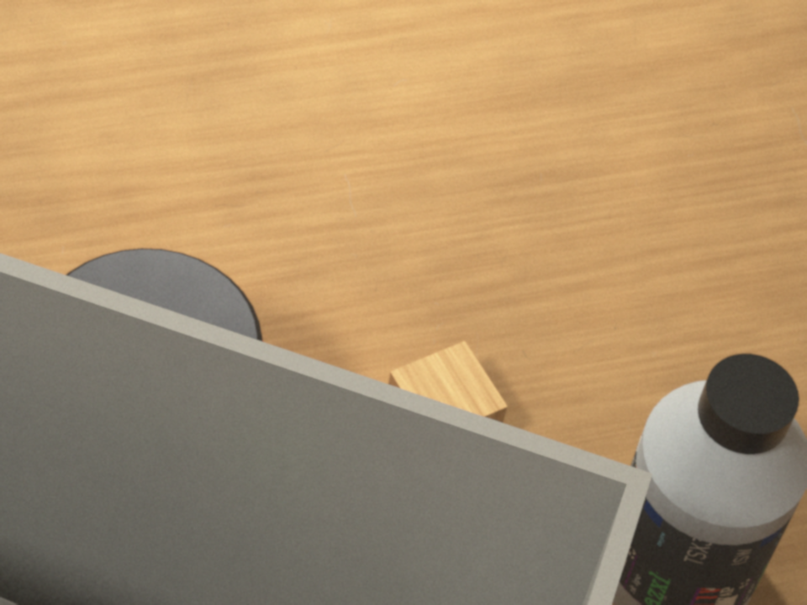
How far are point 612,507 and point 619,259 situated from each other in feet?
1.030

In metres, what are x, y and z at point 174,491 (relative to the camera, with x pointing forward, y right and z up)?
(0.630, -0.066, -0.055)

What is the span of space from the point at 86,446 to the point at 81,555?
2.72 inches

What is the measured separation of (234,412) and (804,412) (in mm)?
317

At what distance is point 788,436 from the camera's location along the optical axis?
702mm

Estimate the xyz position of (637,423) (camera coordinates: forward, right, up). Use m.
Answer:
(0.820, 0.088, -0.046)

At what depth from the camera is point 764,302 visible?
2.816 feet

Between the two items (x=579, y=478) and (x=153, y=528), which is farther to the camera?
(x=153, y=528)

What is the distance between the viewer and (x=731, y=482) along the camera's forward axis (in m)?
0.696

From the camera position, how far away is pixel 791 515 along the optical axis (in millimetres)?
719

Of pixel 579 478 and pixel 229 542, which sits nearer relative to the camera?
pixel 579 478

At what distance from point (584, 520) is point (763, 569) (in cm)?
19.7

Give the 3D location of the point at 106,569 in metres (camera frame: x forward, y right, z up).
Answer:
(0.685, -0.094, -0.084)

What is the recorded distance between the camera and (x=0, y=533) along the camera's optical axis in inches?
27.15

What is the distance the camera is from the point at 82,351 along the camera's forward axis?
585mm

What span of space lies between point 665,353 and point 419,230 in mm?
108

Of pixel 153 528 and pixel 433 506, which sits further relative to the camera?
pixel 153 528

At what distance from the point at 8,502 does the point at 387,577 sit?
0.125 m

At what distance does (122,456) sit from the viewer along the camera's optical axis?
2.046 ft

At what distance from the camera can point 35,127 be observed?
87.2 centimetres

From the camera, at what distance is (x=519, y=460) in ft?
1.825
